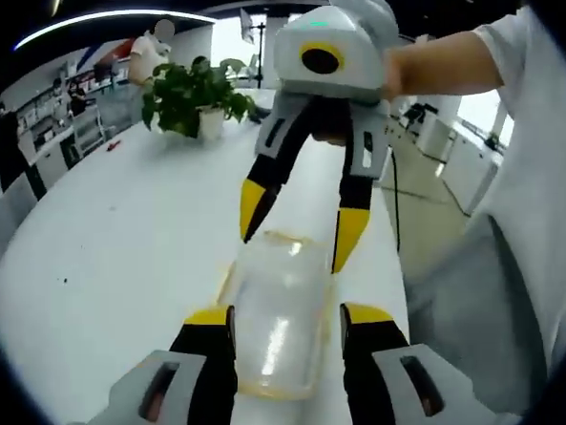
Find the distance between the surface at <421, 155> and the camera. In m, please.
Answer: It's 2.838 m away.
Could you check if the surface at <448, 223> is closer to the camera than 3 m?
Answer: Yes.
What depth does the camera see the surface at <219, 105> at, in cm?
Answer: Somewhere near 53.4 cm.
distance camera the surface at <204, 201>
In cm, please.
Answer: Looks like 39.1 cm.
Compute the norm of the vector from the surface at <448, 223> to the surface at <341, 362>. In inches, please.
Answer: Just about 85.2 in.
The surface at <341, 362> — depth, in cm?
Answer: Somewhere near 18.7 cm.
